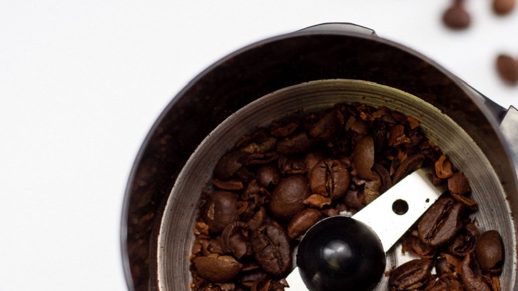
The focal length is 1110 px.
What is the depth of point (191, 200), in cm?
22.7
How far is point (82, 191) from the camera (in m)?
0.261
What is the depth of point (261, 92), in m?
0.223
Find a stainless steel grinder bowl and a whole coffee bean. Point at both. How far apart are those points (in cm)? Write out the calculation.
Stainless steel grinder bowl: pixel (299, 89), depth ~ 22.4 cm
Whole coffee bean: pixel (272, 249), depth ~ 22.7 cm
Offset across the image ~ 3.3 cm
Depth offset = 22.7 - 22.4 = 0.3 cm
Straight-line distance = sqrt(offset across the image**2 + depth offset**2) = sqrt(3.3**2 + 0.3**2) = 3.3 cm
